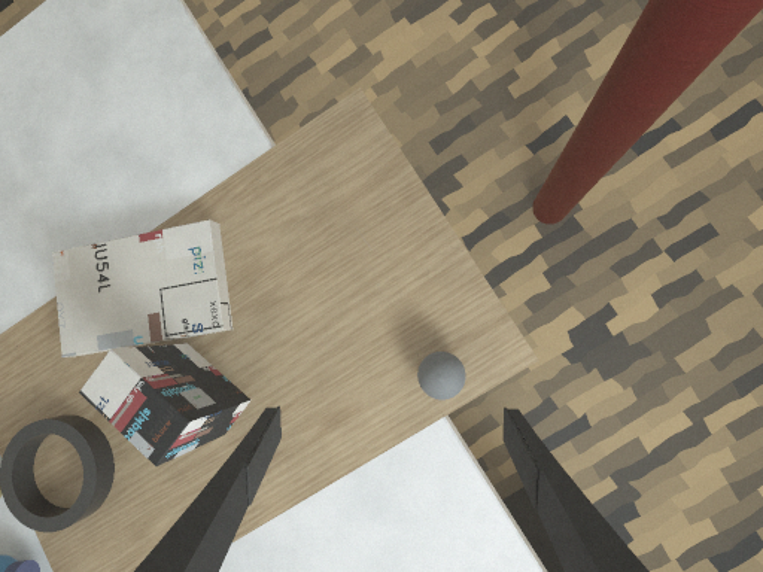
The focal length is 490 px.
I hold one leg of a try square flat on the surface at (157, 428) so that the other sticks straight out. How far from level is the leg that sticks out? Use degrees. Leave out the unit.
90
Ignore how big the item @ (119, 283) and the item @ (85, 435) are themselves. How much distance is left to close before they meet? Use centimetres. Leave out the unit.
6
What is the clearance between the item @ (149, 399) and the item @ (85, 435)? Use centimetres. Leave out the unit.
8
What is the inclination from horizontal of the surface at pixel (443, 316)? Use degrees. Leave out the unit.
0
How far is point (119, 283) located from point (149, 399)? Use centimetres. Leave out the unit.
16
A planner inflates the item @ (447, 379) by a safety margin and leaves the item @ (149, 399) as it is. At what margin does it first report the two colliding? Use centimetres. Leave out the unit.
16
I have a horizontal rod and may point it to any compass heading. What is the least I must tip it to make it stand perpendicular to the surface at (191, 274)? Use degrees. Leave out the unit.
90
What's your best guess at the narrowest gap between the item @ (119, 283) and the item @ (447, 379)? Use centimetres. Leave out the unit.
18
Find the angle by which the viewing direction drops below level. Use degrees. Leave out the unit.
80
